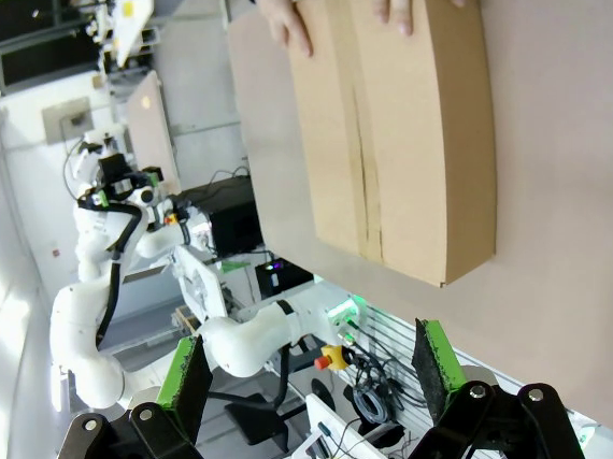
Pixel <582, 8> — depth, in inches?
Approximately 10.2 in.
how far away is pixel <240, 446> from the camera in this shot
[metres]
Approximately 3.708 m.
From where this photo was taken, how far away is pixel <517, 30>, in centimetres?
Approximately 33.1 cm.
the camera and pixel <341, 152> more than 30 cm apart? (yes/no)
Yes.
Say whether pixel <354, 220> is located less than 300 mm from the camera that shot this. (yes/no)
No.
